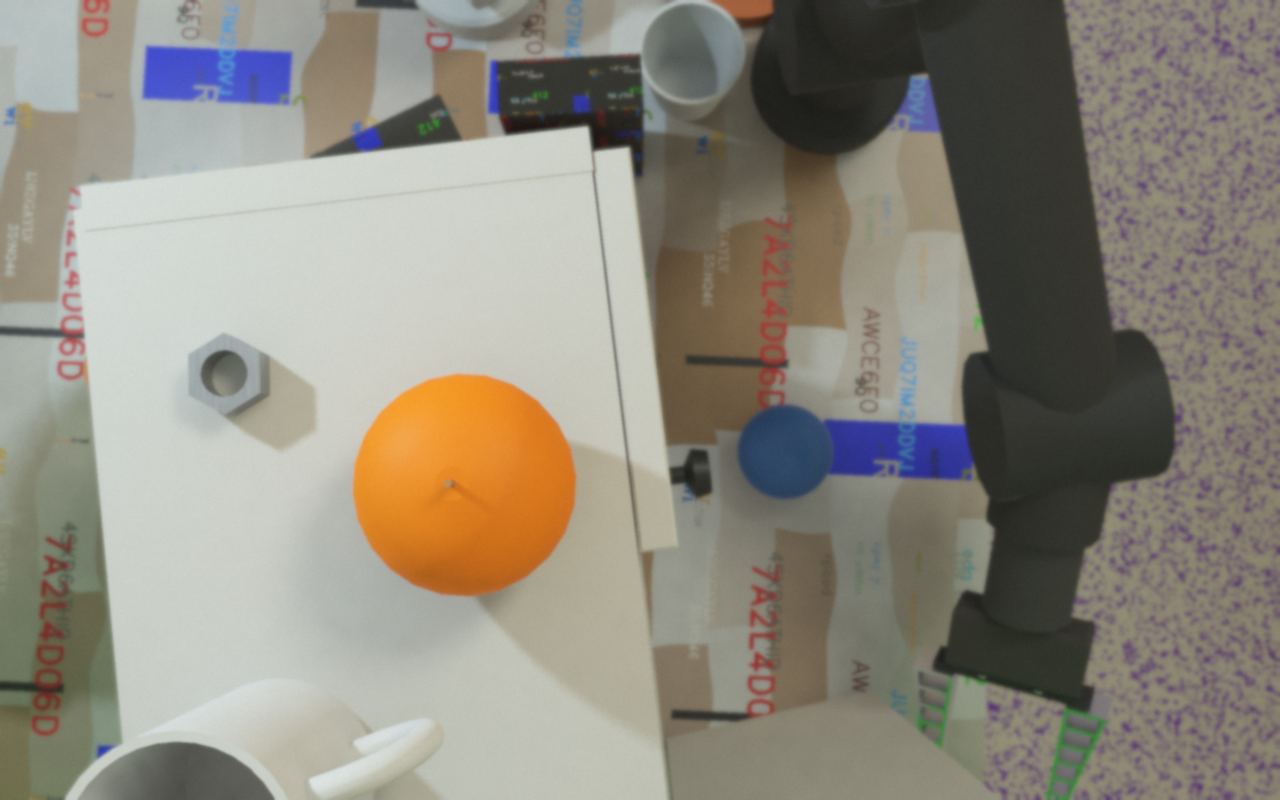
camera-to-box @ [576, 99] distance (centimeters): 83
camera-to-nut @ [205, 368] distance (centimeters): 50
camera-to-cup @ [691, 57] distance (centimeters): 101
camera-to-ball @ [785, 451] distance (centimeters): 93
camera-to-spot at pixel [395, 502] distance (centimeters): 44
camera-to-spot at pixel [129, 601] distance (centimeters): 50
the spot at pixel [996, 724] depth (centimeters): 189
